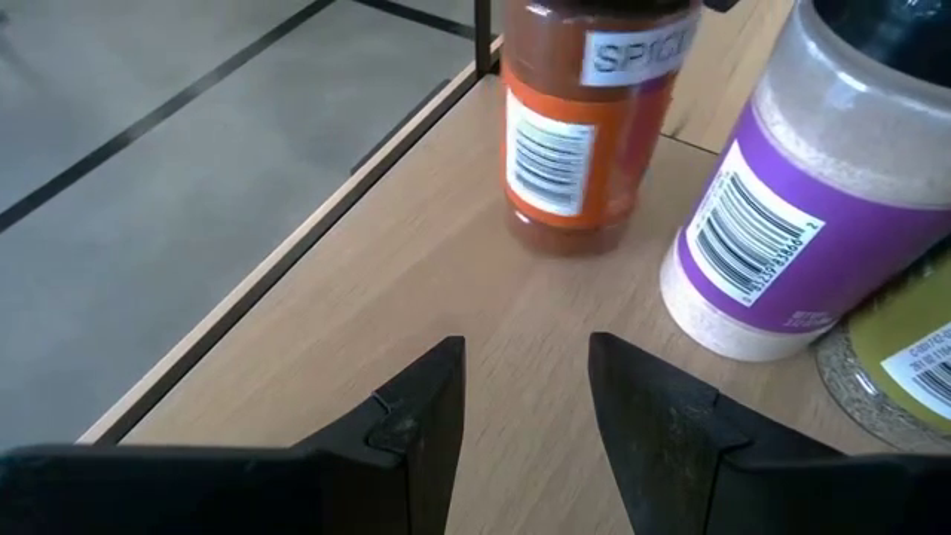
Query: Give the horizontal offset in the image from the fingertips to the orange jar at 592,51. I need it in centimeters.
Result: Right 1.4 centimeters
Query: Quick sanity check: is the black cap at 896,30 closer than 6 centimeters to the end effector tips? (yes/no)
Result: No
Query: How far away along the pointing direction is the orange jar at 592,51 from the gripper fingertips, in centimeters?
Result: About 1.8 centimeters
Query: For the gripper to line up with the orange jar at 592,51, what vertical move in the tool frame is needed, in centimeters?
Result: Up 6.5 centimeters
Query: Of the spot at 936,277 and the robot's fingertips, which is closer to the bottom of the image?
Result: The robot's fingertips
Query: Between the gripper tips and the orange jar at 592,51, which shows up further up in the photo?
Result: The orange jar at 592,51
